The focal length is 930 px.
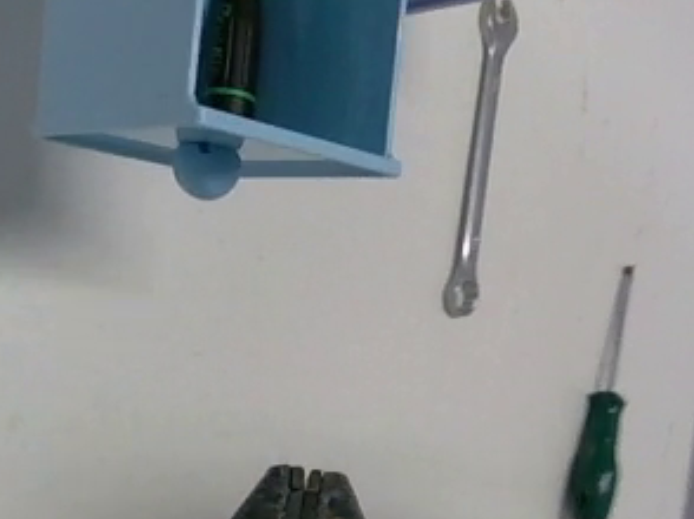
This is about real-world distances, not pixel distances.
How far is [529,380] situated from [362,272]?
0.591 ft

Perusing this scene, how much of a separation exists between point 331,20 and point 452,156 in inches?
10.71

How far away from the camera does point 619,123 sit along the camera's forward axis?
687 mm

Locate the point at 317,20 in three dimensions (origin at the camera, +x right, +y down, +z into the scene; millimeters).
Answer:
(-8, -68, 277)

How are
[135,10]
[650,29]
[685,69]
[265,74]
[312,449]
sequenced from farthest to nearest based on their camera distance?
1. [685,69]
2. [650,29]
3. [312,449]
4. [265,74]
5. [135,10]

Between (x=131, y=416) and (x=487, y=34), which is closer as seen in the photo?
(x=131, y=416)

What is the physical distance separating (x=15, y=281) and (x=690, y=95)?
606 millimetres

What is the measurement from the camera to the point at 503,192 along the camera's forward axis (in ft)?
1.897

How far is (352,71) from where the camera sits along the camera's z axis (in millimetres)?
266

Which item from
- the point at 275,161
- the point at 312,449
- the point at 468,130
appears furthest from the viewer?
the point at 468,130

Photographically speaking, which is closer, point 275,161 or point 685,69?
point 275,161

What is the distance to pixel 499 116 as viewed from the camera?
57.2 centimetres

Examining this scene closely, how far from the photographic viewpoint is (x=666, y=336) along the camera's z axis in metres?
0.756

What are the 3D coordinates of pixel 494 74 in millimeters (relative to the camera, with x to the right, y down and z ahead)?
(87, -108, 566)

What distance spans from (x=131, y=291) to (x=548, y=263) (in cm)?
32.6

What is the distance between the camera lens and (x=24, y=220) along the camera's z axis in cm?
34.6

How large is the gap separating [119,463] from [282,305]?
0.111 meters

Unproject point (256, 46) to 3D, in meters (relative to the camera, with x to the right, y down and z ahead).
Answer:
(-0.027, -0.062, 0.282)

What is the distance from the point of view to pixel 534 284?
1.989ft

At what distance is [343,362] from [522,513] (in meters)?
0.212

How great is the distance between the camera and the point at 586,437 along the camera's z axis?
65.0cm

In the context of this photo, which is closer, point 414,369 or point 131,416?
point 131,416

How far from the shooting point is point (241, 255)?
16.65 inches
